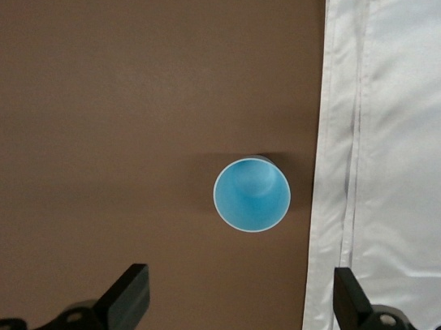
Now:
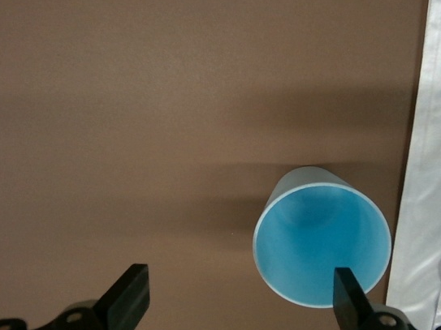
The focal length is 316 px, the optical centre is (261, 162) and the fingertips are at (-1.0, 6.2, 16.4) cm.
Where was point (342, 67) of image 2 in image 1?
[274, 91]
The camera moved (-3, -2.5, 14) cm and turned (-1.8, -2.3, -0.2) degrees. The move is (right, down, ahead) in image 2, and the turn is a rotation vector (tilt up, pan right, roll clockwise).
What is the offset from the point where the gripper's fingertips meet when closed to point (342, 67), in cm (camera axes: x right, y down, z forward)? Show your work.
Match in image 1: (274, 91)
Lens distortion: small
Without the rotation = (274, 91) rotated by (1.8, 2.3, 0.2) degrees = (287, 80)
Disparity in x = 287 - 342 = -55 px
Pixels from centre = 287 - 261 = 26 px
Depth = (focal length * move right - pixels from centre * move ahead) / disparity = (316 * (-3) - 26 * 14) / (-55) = (-948 - 364) / (-55) = -1312 / (-55) = 23.9 cm
Right of the camera = (x - centre x) * depth / focal length = (342 - 261) * 23.9 / 316 = 6.1 cm
Down from the camera = (y - centre y) * depth / focal length = (67 - 162) * 23.9 / 316 = -7.2 cm
From the fingertips = (right, down, depth) - fingertips = (6.1, -7.2, 23.9) - (-1.0, 6.2, 16.4) = (7.1, -13.4, 7.5) cm
Between the fingers? no
